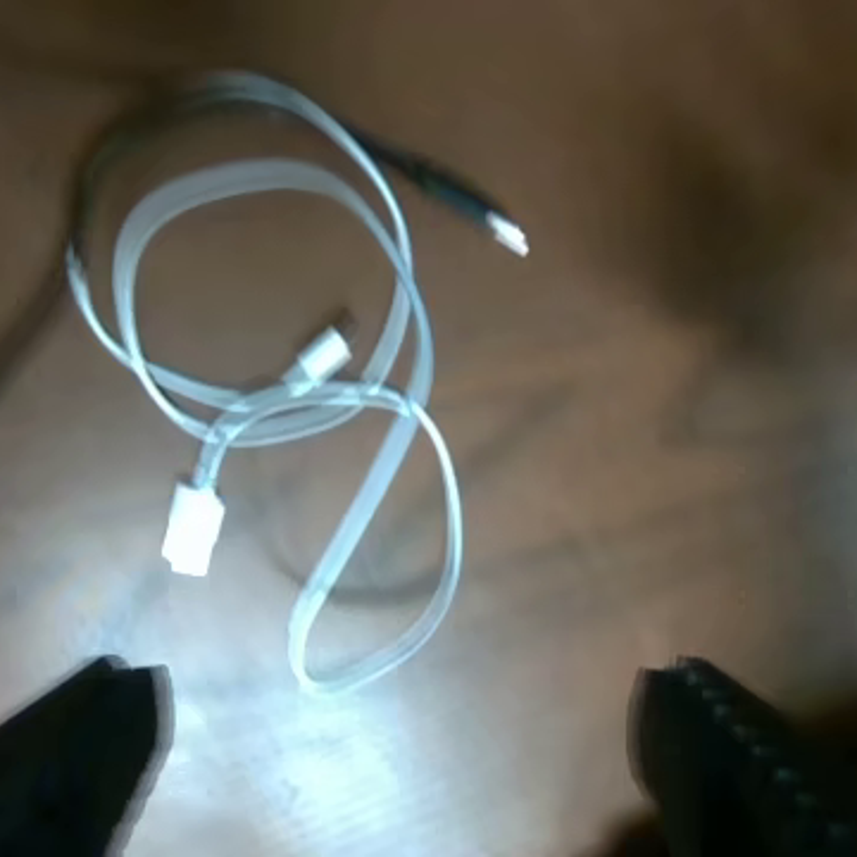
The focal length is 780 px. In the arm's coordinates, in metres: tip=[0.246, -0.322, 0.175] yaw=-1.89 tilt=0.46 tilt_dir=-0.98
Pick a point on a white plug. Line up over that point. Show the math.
White plug: pixel (194, 522)
Going straight down, the gripper lands at: (246, 476)
Gap right in the picture ≈ -0.018 m
Gap up in the picture ≈ -0.015 m
Picture right, in the arm's axes = (cos(yaw), sin(yaw)) = (cos(-1.89), sin(-1.89)) = (-0.314, -0.949)
Picture up, in the arm's axes = (-sin(yaw), cos(yaw)) = (0.949, -0.314)
Move = gap right * picture right + gap up * picture up = -0.018 * (-0.314, -0.949) + (-0.015) * (0.949, -0.314) = (-0.009, 0.022) m
Goal = tip + move = (0.246, -0.322) + (-0.009, 0.022) = (0.237, -0.300) m
Distance to move = sqrt((-0.009)^2 + 0.022^2) = 0.024 m
Already lined up (within 0.02 m)? 0.024 >= 0.02, so no
